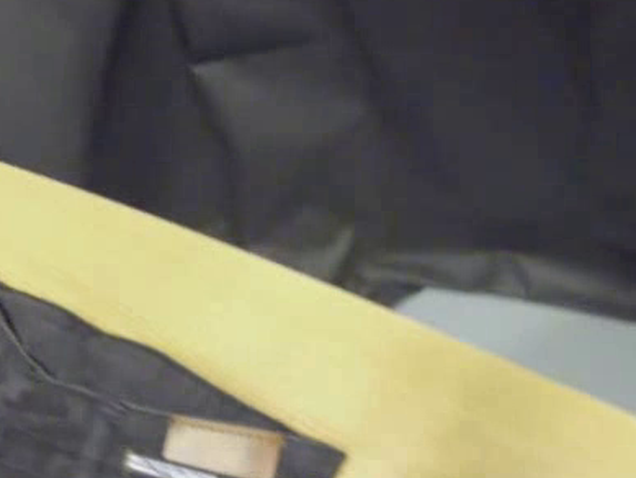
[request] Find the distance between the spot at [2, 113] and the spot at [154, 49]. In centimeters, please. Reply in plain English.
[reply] Taking depth into account, the spot at [2, 113] and the spot at [154, 49] are 26.6 cm apart.
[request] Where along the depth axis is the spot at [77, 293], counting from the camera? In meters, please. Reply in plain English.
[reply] The estimated depth of the spot at [77, 293] from the camera is 0.293 m.
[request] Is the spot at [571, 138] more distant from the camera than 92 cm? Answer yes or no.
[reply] no
